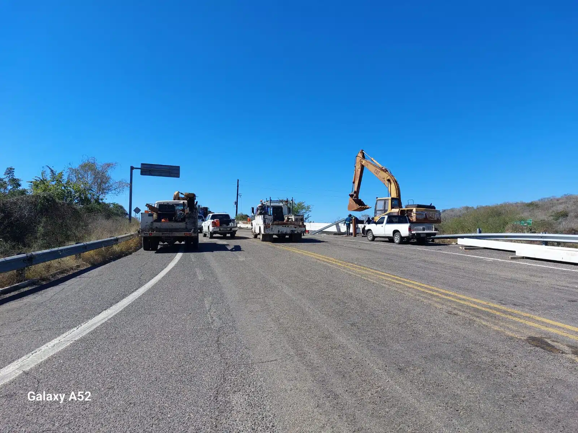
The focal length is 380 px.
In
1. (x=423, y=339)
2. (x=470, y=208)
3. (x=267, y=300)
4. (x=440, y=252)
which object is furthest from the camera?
(x=470, y=208)

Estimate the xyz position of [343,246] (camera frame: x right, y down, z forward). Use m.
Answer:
(2.98, 1.65, 20.58)

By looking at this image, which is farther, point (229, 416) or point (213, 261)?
point (213, 261)

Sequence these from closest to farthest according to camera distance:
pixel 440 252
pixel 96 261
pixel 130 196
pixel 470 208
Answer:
1. pixel 96 261
2. pixel 440 252
3. pixel 130 196
4. pixel 470 208

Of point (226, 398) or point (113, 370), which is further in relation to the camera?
point (113, 370)

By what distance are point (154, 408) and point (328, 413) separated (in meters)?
1.50

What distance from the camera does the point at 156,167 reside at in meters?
40.3

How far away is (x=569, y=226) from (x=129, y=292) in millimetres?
29595

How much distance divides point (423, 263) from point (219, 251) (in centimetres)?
944

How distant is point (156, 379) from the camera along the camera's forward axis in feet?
12.4

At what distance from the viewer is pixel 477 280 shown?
946 cm

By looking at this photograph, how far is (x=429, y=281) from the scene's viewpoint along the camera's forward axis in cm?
930

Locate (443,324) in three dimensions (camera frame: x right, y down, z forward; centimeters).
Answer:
(232, 162, 564)

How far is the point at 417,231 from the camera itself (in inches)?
879

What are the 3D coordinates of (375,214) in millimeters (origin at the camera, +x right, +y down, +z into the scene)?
(6665, -182, 29078)

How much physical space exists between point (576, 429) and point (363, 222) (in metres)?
32.3

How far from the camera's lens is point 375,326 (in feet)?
18.3

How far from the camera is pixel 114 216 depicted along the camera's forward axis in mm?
36656

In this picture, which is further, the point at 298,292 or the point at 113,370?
the point at 298,292

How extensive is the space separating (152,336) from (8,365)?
5.20 ft

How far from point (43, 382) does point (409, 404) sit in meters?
3.54

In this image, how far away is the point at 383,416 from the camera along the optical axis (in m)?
3.10

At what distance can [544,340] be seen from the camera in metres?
4.91
